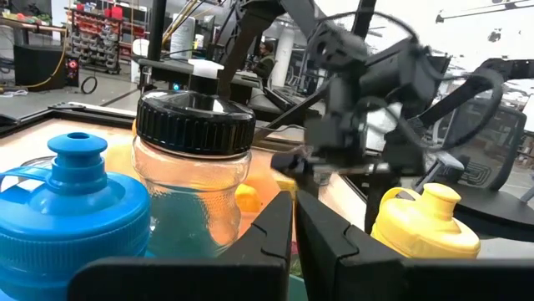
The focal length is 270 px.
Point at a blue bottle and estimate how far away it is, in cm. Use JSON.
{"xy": [75, 221], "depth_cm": 8.6}
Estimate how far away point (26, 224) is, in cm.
8.1
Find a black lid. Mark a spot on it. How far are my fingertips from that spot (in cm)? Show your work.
Where the fingertips would meet: at (294, 200), depth ≈ 11.0 cm
Black lid: at (189, 122), depth ≈ 13.2 cm
Ahead = object depth - fingertip depth = 13.2 - 11.0 = 2.2 cm
Right of the fingertips ≈ -4.9 cm
Down from the fingertips ≈ -3.4 cm
Distance = √(ahead² + right² + down²) = √(2.2² + (-4.9)² + (-3.4)²) = 6.4 cm
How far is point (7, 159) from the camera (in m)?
0.432
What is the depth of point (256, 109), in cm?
107.0
